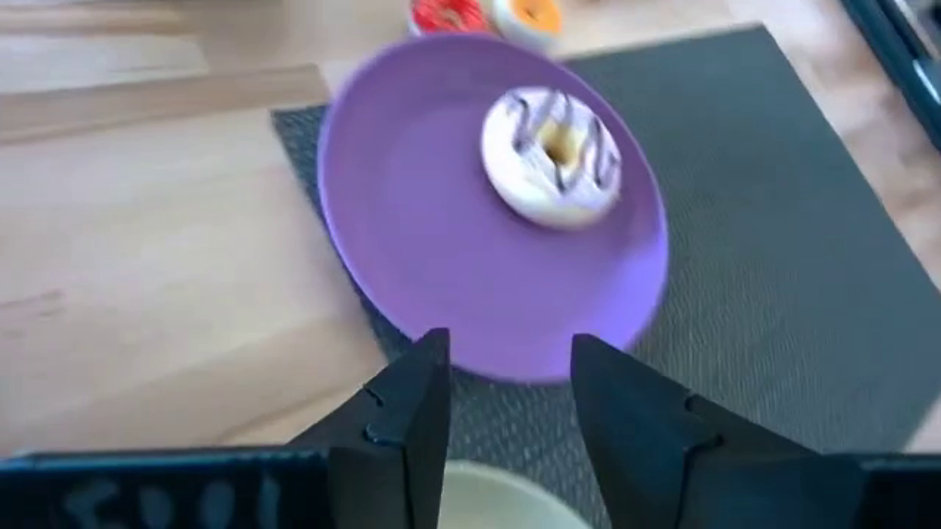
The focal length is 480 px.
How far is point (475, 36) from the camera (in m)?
0.269
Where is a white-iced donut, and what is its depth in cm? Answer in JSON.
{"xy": [547, 141], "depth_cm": 25.5}
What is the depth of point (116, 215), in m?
0.194
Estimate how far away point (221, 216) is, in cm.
20.9
